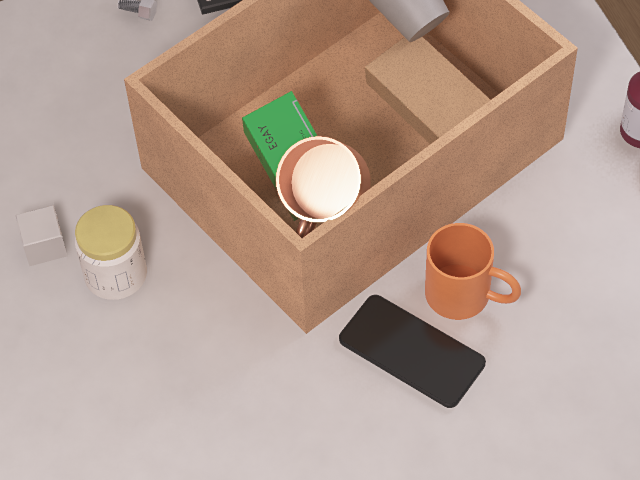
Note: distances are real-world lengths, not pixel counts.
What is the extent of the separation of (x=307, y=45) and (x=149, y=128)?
0.263 metres

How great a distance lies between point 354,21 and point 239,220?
15.08 inches

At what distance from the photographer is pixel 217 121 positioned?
2.049m

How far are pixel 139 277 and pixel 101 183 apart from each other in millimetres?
158

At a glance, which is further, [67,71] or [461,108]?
[67,71]

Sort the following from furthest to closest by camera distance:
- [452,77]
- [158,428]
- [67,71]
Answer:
[67,71] > [452,77] > [158,428]

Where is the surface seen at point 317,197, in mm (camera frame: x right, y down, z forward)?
(-3, -46, 1851)

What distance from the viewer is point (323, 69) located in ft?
6.869

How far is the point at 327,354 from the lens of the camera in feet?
6.177

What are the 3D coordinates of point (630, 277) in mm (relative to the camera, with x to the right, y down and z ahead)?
(348, 42, 1926)

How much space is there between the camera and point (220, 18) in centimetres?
192.5

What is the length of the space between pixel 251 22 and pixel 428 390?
468mm

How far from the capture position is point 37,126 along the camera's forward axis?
206.2 centimetres

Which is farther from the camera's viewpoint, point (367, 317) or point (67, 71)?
point (67, 71)

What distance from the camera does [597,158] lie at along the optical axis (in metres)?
2.015

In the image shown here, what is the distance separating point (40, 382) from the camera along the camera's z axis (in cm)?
187.3

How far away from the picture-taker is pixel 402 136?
2.036 m

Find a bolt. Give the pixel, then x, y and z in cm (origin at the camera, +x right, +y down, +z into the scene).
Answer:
(140, 8), at (-22.3, -28.7, 212.9)

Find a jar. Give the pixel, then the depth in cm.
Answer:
[110,252], 184.8 cm
